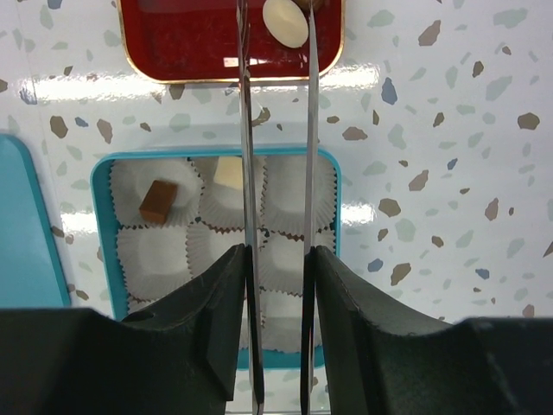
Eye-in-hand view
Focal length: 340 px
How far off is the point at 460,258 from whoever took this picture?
321 millimeters

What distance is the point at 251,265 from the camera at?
138 millimeters

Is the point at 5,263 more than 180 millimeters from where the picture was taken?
yes

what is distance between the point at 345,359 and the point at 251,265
68 millimeters

